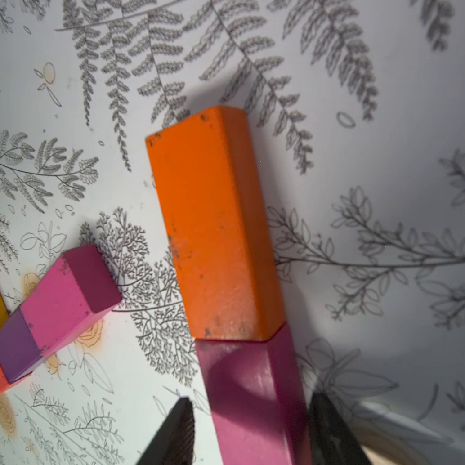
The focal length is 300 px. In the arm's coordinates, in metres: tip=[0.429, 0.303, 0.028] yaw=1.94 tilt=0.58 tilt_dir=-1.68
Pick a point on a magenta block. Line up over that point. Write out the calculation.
Magenta block: pixel (256, 427)
Spot straight below the gripper: (250, 413)
Error right in the picture ≈ 0.005 m
Error up in the picture ≈ 0.001 m
Picture right, in the arm's axes = (cos(yaw), sin(yaw)) = (cos(1.94), sin(1.94)) = (-0.361, 0.933)
Picture up, in the arm's axes = (-sin(yaw), cos(yaw)) = (-0.933, -0.361)
Move = error right * picture right + error up * picture up = 0.005 * (-0.361, 0.933) + 0.001 * (-0.933, -0.361) = (-0.003, 0.004) m
Target = tip + move = (0.429, 0.303) + (-0.003, 0.004) = (0.426, 0.307) m
Length of the move = sqrt((-0.003)^2 + 0.004^2) = 0.005 m
Lined up before moving (within 0.02 m)? 0.005 < 0.02, so yes
